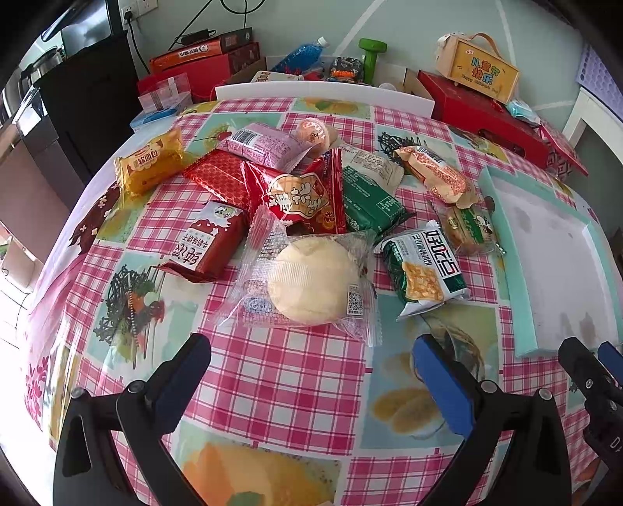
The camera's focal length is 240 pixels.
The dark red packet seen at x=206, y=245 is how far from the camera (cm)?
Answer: Somewhere near 16.7 cm.
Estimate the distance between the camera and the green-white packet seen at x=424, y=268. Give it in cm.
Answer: 15.7 cm from the camera.
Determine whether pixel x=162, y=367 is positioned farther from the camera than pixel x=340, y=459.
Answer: No
